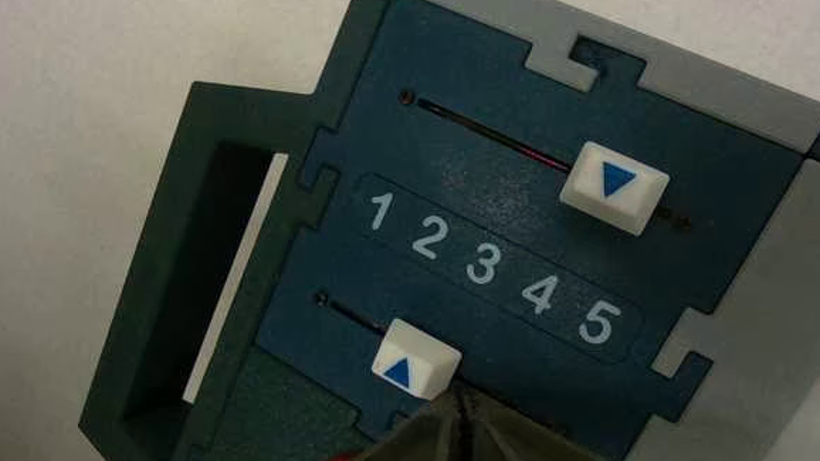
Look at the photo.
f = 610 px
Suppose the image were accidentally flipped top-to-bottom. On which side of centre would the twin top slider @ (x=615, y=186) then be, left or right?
Right
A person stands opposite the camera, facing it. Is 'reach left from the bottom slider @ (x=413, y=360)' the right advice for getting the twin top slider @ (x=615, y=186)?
Yes
